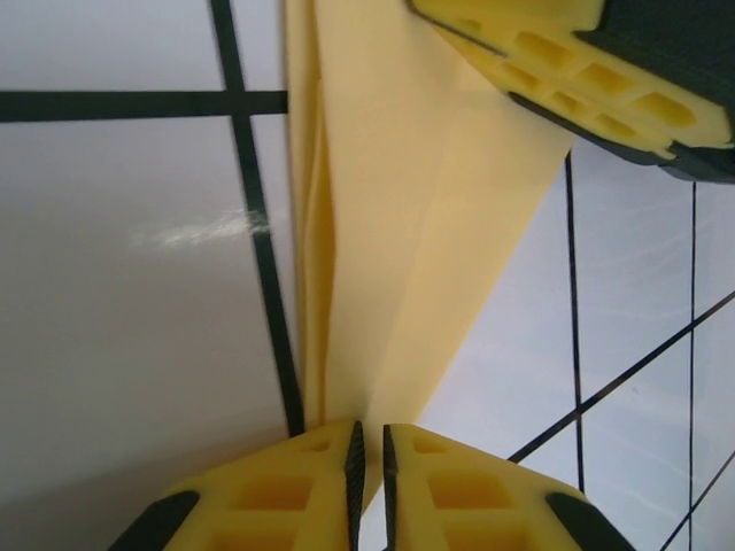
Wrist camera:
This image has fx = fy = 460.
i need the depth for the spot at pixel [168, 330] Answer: 7.2 cm
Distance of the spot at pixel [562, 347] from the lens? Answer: 14.2 cm
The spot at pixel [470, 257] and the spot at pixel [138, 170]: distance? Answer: 7.6 cm
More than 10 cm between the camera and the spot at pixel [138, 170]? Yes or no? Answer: no
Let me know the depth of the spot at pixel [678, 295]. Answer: 19.5 cm
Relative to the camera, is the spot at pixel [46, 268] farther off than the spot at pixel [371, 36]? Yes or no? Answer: no
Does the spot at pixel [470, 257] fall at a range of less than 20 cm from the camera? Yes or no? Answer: yes
